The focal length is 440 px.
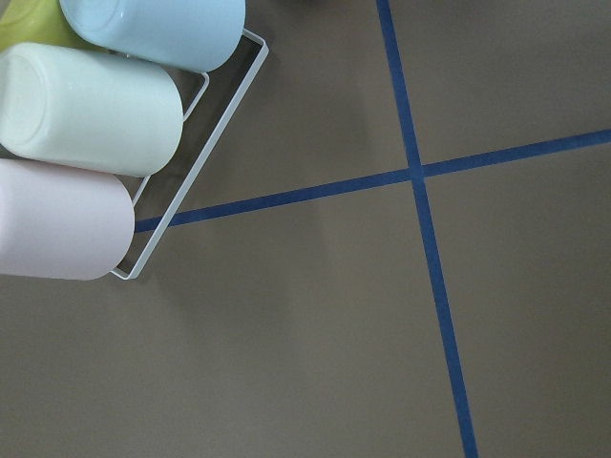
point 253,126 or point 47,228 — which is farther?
point 253,126

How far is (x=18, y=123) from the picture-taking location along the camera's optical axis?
22.4cm

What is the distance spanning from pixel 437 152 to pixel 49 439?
1.334 feet

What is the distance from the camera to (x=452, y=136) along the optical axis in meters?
0.352

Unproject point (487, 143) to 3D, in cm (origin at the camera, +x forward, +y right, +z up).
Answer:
(34.9, 14.3, 6.9)

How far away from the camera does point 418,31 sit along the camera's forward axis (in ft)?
1.177

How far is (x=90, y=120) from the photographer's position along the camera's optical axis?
23.6cm

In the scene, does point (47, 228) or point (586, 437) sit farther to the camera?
point (586, 437)

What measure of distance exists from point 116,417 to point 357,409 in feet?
0.663

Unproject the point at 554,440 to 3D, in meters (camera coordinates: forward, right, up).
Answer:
(0.335, 0.188, -0.158)

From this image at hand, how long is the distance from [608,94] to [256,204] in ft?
0.945

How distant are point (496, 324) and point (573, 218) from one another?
101 millimetres

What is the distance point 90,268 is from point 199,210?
122mm

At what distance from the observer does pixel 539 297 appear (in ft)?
1.116

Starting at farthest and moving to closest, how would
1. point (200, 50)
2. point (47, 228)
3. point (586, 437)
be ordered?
point (586, 437)
point (200, 50)
point (47, 228)

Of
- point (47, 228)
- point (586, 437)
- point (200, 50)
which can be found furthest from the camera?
point (586, 437)

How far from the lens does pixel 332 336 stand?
1.170ft

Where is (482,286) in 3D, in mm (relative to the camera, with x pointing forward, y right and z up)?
(345, 137, -43)

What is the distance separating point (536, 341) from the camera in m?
0.339

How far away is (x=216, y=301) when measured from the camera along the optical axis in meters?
0.369

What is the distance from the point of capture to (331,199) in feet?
1.185

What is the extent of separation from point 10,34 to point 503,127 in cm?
33.2

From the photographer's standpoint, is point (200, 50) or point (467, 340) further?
point (467, 340)
